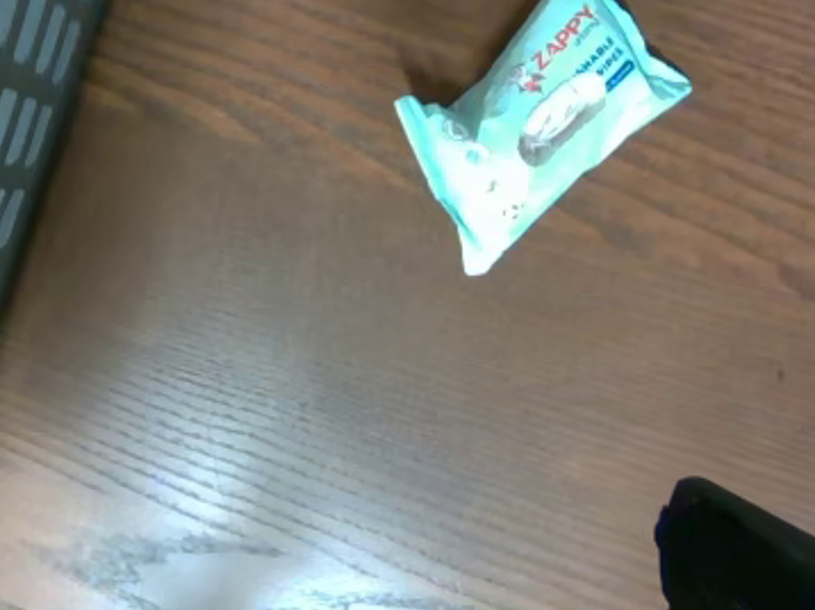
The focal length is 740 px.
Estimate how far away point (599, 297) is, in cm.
33.7
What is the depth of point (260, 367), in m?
0.350
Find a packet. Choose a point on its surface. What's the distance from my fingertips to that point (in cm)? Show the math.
Where the fingertips would meet: pixel (291, 523), depth ≈ 9.5 cm
Packet: pixel (577, 87), depth ≈ 29.7 cm
Forward = object depth - fingertip depth = 29.7 - 9.5 = 20.2 cm
Right of the fingertips ≈ 11.3 cm
Down from the fingertips ≈ -10.4 cm
Straight-line distance = sqrt(forward^2 + right^2 + down^2) = sqrt(20.2^2 + 11.3^2 + (-10.4)^2) = 25.4 cm
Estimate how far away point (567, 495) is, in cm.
34.2
